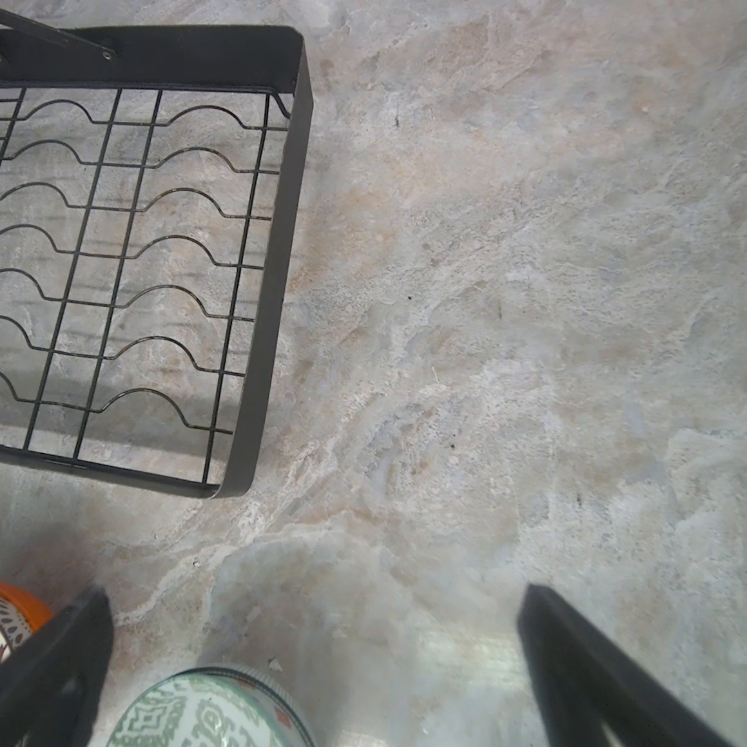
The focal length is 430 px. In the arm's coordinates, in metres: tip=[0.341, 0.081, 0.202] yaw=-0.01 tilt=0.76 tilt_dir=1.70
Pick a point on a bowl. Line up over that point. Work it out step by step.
Bowl: pixel (214, 704)
Spot straight below the gripper: (351, 534)
Offset right in the image: about -0.061 m
Offset up in the image: about -0.066 m
Image right, in the arm's axes = (cos(yaw), sin(yaw)) = (cos(-0.01), sin(-0.01)) = (1.000, -0.010)
Image up, in the arm's axes = (-sin(yaw), cos(yaw)) = (0.010, 1.000)
Move = offset right * image right + offset up * image up = -0.061 * (1.000, -0.010) + (-0.066) * (0.010, 1.000) = (-0.062, -0.065) m
Target = tip + move = (0.341, 0.081) + (-0.062, -0.065) = (0.279, 0.016) m
Length of the move = sqrt((-0.062)^2 + (-0.065)^2) = 0.090 m
Already lined up (within 0.02 m)? 0.090 >= 0.02, so no
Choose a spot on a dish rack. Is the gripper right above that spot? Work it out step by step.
Dish rack: pixel (17, 207)
Spot straight below the gripper: (351, 534)
Offset right in the image: about -0.267 m
Offset up in the image: about 0.238 m
Image right, in the arm's axes = (cos(yaw), sin(yaw)) = (cos(-0.01), sin(-0.01)) = (1.000, -0.010)
Image up, in the arm's axes = (-sin(yaw), cos(yaw)) = (0.010, 1.000)
Move = offset right * image right + offset up * image up = -0.267 * (1.000, -0.010) + 0.238 * (0.010, 1.000) = (-0.265, 0.241) m
Target = tip + move = (0.341, 0.081) + (-0.265, 0.241) = (0.076, 0.322) m
Length of the move = sqrt((-0.265)^2 + 0.241^2) = 0.358 m
Lined up (within 0.02 m)? 0.358 >= 0.02, so no
